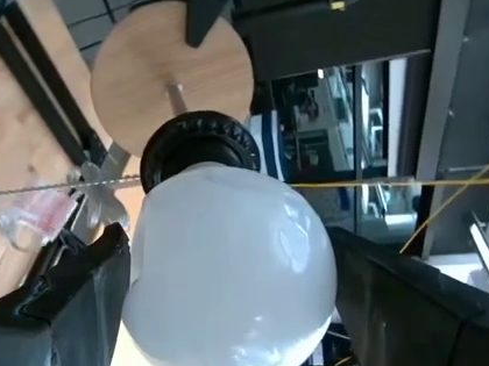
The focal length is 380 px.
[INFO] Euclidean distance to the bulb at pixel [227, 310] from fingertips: 2 centimetres
